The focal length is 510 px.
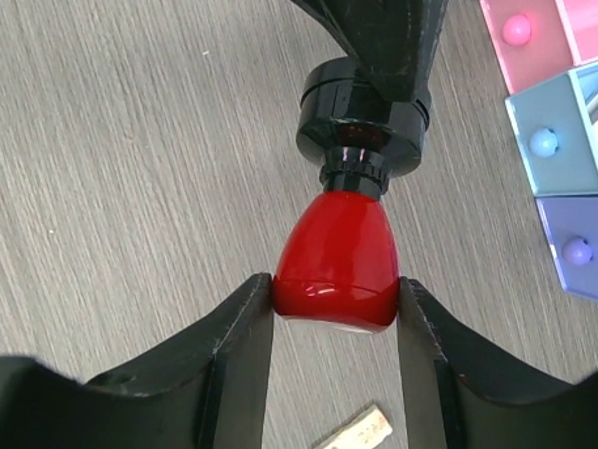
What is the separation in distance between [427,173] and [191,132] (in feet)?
0.516

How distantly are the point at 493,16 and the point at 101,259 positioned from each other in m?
0.302

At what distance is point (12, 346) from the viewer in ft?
1.050

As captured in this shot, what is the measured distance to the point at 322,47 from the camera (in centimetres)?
33.6

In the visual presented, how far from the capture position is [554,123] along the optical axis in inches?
12.06

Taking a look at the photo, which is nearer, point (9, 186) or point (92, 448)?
point (92, 448)

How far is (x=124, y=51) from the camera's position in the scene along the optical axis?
1.062 ft

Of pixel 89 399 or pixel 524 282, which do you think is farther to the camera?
pixel 524 282

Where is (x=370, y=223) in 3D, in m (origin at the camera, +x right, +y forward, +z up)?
(0.020, 0.138, 0.000)

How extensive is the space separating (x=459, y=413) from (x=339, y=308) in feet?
0.207

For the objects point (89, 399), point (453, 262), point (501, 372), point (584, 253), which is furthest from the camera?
point (453, 262)

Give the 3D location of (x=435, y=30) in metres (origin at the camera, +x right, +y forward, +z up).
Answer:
(0.030, 0.109, 0.042)

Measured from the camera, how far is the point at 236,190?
33.2cm

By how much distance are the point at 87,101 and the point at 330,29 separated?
0.784 ft

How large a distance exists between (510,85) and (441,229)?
0.113 metres

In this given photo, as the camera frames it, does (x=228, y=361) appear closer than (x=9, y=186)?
Yes

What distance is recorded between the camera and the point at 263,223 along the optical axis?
33.4 cm

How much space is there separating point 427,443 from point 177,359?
0.046 metres

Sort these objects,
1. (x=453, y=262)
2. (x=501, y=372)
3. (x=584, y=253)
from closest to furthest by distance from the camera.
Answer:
1. (x=501, y=372)
2. (x=584, y=253)
3. (x=453, y=262)

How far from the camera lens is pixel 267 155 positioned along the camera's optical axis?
1.096 ft

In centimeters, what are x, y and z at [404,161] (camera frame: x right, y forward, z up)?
(3.2, 15.1, 1.9)

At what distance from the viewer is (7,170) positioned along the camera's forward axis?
31.8 cm

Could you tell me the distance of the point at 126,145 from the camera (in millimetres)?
325
